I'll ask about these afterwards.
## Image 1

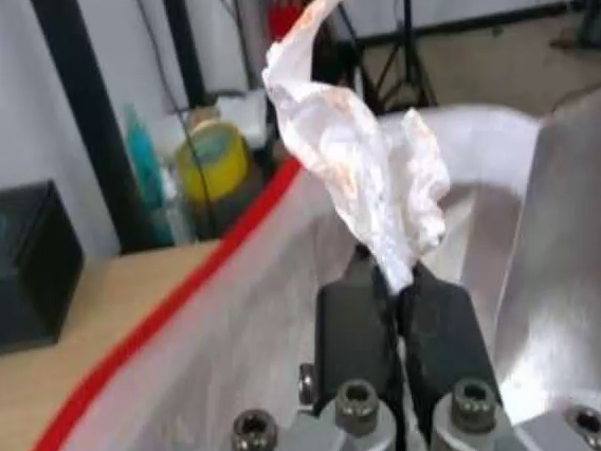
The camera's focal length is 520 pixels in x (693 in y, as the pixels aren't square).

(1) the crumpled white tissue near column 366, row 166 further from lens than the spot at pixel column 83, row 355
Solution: Nope
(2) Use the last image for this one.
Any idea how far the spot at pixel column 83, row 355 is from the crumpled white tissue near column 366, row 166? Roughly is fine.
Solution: Approx. 0.5 m
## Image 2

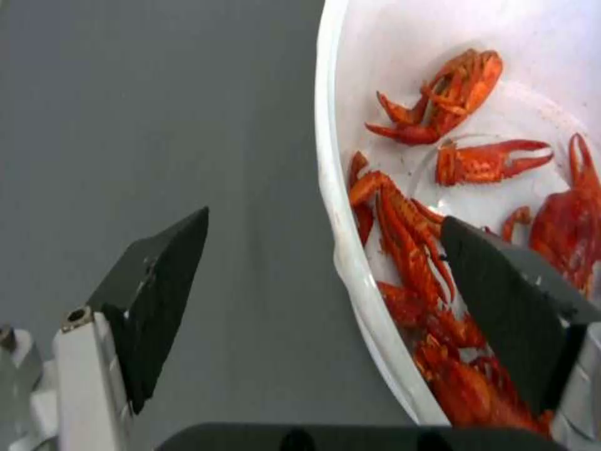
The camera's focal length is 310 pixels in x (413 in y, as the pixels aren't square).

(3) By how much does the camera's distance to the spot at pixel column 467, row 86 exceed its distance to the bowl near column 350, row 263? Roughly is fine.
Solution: Approx. 0.1 m
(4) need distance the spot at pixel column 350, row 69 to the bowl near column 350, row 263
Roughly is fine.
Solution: Approx. 0.1 m
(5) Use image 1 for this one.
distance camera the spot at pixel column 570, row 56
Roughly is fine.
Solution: Approx. 2.5 m
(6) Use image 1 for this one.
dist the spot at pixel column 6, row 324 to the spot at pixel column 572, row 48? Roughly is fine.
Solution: Approx. 2.7 m
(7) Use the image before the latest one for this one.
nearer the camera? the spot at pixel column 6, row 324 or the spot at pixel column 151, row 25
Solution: The spot at pixel column 6, row 324
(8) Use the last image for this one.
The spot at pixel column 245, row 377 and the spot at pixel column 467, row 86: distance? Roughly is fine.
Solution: Approx. 0.2 m
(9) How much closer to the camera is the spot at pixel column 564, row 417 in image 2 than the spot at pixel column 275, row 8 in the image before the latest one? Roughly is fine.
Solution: 2.5 m
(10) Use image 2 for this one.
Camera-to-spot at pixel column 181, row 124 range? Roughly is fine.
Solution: Approx. 0.2 m
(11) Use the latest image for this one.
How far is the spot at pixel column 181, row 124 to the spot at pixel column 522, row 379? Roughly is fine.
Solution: Approx. 0.2 m
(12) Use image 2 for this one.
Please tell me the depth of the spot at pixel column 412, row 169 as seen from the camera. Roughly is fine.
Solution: Approx. 0.2 m
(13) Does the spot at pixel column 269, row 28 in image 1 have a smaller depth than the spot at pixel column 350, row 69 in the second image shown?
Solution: Nope
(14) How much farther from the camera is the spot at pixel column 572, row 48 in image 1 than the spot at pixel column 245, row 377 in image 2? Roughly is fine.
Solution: 2.4 m
